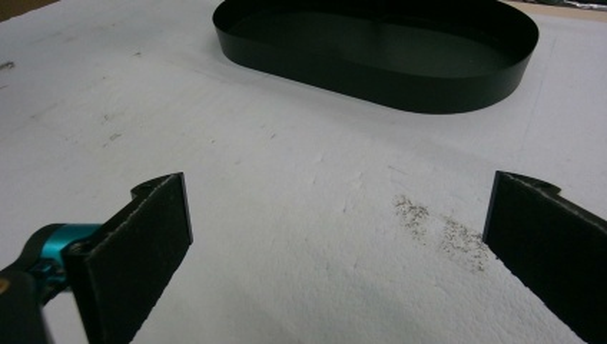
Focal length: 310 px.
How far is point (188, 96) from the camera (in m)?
0.268
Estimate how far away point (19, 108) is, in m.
0.286
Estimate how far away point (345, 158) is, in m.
0.200
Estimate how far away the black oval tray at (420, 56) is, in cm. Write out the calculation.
Real span ≈ 25.4 cm
Edges: (228, 56), (528, 56)
Span in the image = 528 − 228 = 300 px
Distance from the camera = focal length × real span / span in the image = 310 × 25.4 / 300 = 26.2 cm
